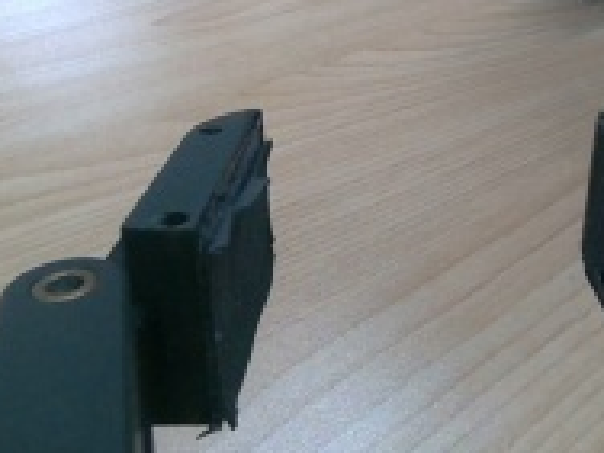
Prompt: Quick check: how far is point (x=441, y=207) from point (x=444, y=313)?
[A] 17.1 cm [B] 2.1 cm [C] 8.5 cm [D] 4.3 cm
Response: [D]

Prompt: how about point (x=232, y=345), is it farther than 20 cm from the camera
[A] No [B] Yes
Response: [A]

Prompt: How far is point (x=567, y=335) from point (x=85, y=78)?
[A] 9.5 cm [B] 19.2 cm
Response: [B]

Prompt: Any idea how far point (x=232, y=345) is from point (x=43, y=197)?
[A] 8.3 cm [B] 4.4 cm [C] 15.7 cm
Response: [C]

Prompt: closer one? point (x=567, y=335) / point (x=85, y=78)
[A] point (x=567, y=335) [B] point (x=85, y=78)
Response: [A]

